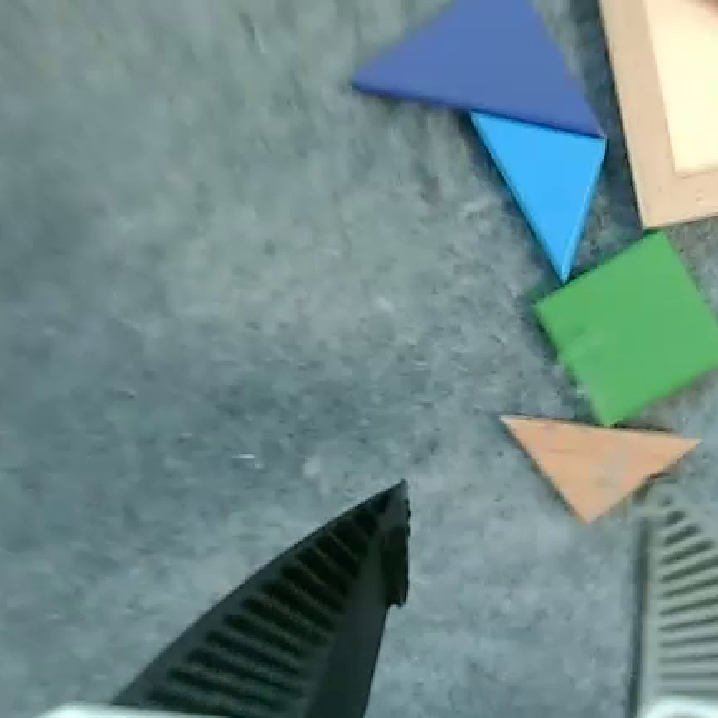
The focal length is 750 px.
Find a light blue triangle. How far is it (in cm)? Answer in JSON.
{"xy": [551, 174], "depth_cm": 18.8}
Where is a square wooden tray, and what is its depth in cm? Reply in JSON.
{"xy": [680, 181], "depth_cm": 18.2}
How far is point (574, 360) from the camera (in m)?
0.189
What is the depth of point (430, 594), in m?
0.210
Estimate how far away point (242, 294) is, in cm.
21.8
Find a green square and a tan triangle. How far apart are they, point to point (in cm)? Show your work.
Green square: pixel (634, 327), depth ≈ 18.6 cm
Tan triangle: pixel (596, 463), depth ≈ 18.9 cm
Difference across the image ≈ 3.5 cm
Depth difference = 18.9 - 18.6 = 0.3 cm
Distance = sqrt(difference across the image^2 + depth difference^2) = sqrt(3.5^2 + 0.3^2) = 3.5 cm
